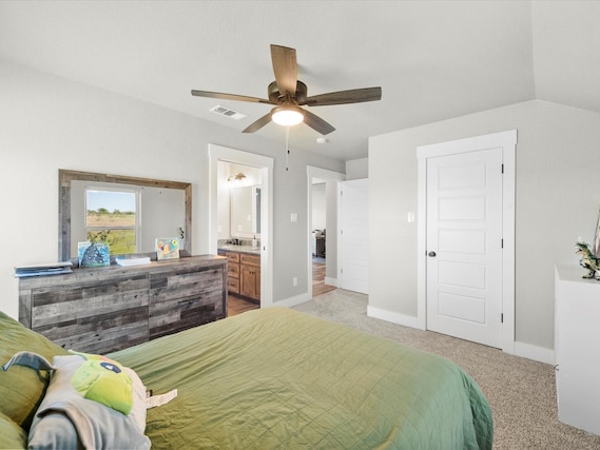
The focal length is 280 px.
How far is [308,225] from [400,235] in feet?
5.23

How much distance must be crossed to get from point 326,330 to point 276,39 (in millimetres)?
1972

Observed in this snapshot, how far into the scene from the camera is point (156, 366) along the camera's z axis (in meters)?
1.36

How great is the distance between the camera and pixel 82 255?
2475 mm

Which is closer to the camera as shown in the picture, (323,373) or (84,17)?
(323,373)

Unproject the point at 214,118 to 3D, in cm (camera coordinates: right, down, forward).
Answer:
(-102, -127, 335)

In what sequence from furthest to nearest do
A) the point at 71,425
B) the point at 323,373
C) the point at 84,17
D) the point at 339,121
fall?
the point at 339,121 → the point at 84,17 → the point at 323,373 → the point at 71,425

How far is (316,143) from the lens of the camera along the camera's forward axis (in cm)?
435

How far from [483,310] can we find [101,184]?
417 centimetres

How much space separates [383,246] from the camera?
13.0ft

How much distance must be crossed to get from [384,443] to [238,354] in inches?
32.8

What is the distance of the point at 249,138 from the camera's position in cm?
387

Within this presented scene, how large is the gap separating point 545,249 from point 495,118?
1.44 metres

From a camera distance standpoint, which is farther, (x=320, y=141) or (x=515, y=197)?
(x=320, y=141)

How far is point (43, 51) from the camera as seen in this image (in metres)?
2.06

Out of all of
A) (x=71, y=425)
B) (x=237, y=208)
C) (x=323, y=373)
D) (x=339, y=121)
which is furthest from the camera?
(x=237, y=208)

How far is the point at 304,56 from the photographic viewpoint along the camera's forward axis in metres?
2.08

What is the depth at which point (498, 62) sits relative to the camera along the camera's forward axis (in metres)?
2.13

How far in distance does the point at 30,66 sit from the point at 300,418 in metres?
3.21

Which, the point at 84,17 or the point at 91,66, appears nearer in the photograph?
the point at 84,17

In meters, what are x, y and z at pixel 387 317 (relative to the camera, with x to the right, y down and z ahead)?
(1.21, 1.28, 3.89)

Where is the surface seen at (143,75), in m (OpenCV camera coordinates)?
(-1.34, -1.28, 2.41)

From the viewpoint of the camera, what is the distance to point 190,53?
2.10 meters
